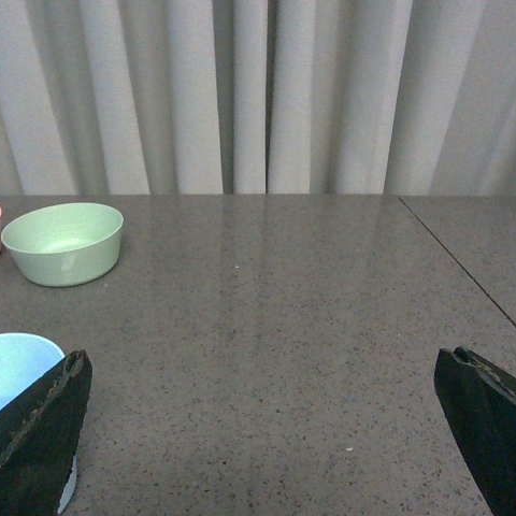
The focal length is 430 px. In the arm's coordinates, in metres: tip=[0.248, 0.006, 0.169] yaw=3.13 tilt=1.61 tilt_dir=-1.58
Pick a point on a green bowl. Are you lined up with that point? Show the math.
Green bowl: pixel (76, 255)
Spot straight below the gripper: below the picture
Gap right in the picture ~ -0.143 m
Gap up in the picture ~ 0.275 m
Picture right, in the arm's axes = (cos(yaw), sin(yaw)) = (cos(3.13), sin(3.13)) = (-1.000, 0.012)
Picture up, in the arm's axes = (-sin(yaw), cos(yaw)) = (-0.012, -1.000)
Move = gap right * picture right + gap up * picture up = -0.143 * (-1.000, 0.012) + 0.275 * (-0.012, -1.000) = (0.140, -0.277) m
Goal = tip + move = (0.248, 0.006) + (0.140, -0.277) = (0.388, -0.271) m
Length of the move = sqrt(0.140**2 + (-0.277)**2) = 0.310 m
Lined up (within 0.02 m)? 0.310 >= 0.02, so no
